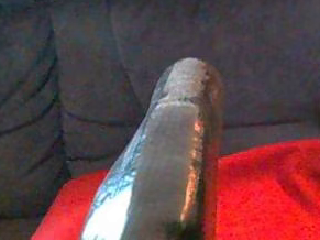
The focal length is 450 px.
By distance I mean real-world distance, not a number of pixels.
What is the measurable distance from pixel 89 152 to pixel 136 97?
0.109 meters

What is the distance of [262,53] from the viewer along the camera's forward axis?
487 mm

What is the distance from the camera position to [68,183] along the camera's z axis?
1.919 ft

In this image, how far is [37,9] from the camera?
0.606m

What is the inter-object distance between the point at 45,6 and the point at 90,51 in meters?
0.092

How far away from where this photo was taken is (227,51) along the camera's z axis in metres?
0.501

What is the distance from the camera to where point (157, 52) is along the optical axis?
0.535m

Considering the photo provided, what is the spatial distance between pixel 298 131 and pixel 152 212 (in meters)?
0.460

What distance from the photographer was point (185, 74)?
0.277 ft

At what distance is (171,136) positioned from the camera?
0.067 m

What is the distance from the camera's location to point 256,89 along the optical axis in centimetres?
49.8

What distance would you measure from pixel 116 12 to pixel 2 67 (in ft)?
0.598

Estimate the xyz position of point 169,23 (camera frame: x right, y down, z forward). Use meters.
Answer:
(0.012, -0.116, 0.525)

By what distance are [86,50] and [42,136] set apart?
142 millimetres

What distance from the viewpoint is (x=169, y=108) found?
0.072 m

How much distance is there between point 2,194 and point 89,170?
13.9 cm

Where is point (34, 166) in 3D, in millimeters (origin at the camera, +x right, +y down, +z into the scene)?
(-168, 61, 648)

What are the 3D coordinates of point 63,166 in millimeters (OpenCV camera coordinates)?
(-130, 62, 646)
